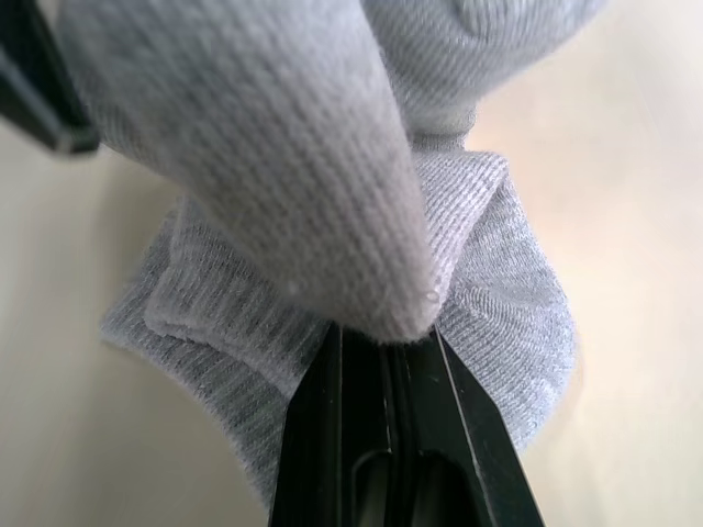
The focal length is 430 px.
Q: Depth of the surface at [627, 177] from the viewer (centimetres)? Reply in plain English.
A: Maybe 11.9 cm.
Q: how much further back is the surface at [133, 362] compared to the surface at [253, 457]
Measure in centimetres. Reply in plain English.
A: The surface at [133, 362] sits 2.1 cm further back.
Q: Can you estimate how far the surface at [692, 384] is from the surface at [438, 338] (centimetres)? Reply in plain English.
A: That's roughly 6.7 cm.
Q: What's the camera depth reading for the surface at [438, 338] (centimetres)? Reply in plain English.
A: Estimated at 7.3 cm.
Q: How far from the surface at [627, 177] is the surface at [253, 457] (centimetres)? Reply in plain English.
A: They're about 12.0 cm apart.
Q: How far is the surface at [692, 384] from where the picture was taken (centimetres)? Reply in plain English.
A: Close to 9.5 cm.
